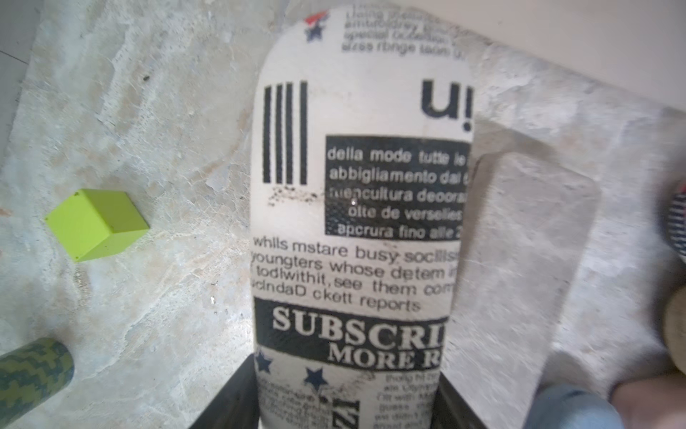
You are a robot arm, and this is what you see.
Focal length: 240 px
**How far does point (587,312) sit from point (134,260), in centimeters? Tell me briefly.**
Looks like 31.4 centimeters.

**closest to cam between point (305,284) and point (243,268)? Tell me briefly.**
Point (305,284), by the look of it.

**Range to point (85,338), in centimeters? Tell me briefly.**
Roughly 17.4 centimeters from the viewpoint.

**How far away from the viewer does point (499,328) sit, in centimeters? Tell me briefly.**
It's about 13.5 centimeters away.

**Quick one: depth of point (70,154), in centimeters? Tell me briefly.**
I'd estimate 16.3 centimeters.

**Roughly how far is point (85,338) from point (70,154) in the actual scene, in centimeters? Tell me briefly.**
Around 12.2 centimeters.

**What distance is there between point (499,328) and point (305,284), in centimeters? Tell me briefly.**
Somewhere around 13.3 centimeters.

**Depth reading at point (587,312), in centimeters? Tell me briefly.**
It's about 16.3 centimeters away.

